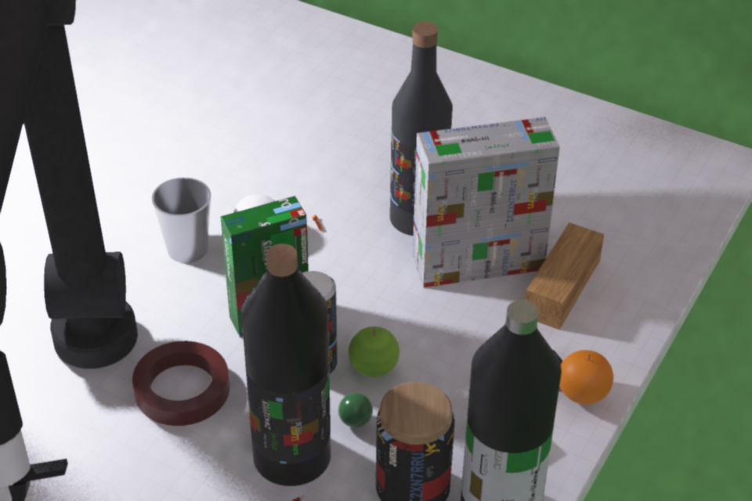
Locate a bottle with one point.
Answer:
(414, 117)

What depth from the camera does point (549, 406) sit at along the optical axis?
1.371 metres

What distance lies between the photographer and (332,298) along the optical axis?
5.236 feet

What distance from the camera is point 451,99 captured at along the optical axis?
2076mm

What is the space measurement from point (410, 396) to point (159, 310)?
0.421 m

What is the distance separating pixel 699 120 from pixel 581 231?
4.780 feet

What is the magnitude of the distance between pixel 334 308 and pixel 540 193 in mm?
300

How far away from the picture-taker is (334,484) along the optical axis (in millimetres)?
1562

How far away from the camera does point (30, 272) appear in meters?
1.803

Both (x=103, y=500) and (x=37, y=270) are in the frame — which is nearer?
(x=103, y=500)

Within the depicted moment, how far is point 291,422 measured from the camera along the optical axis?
1.485 m

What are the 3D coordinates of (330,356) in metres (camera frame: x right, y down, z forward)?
(-0.053, 0.124, 1.656)

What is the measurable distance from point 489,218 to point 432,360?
0.619 ft

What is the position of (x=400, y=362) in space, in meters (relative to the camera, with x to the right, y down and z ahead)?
(0.030, 0.135, 1.695)

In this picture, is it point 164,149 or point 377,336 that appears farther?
point 164,149

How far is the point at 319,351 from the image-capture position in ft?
4.708

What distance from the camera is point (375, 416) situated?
64.29 inches

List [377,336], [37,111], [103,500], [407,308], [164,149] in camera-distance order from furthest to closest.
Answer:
[164,149]
[407,308]
[377,336]
[103,500]
[37,111]
